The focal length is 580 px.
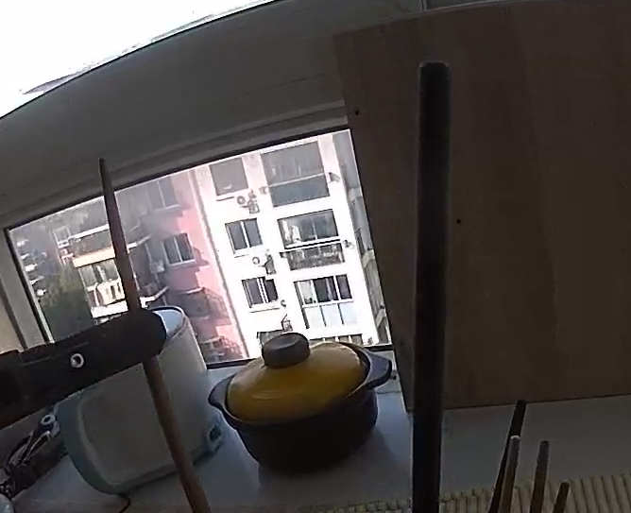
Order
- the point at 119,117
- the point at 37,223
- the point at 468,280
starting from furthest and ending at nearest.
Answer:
the point at 37,223 > the point at 119,117 > the point at 468,280

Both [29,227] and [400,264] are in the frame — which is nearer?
[400,264]

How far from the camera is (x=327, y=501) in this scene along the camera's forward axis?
50.9cm

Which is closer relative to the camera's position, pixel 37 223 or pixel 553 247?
pixel 553 247

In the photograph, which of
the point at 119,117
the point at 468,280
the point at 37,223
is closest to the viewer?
the point at 468,280

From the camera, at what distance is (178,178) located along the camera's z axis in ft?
2.446

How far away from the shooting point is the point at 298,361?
0.574m

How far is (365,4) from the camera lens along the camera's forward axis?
0.550 metres

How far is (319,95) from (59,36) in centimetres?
38.6

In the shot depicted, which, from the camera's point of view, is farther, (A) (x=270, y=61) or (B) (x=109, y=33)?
(B) (x=109, y=33)

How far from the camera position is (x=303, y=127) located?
631 millimetres

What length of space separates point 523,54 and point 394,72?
12.1 cm

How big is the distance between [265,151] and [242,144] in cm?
4.2

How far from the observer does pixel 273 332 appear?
778 mm

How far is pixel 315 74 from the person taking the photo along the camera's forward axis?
1.918 feet

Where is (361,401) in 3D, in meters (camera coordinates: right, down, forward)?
(0.043, 0.139, 0.548)

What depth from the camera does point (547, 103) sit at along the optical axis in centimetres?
49.4

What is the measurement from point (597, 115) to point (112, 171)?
551mm

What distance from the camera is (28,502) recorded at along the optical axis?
63.3 centimetres

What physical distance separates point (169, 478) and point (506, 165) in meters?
0.486

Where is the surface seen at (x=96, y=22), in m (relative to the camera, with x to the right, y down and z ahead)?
(-0.284, -0.308, 0.667)

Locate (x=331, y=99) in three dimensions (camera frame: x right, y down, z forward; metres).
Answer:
(0.012, -0.163, 0.587)

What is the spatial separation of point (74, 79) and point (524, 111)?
53.5 centimetres
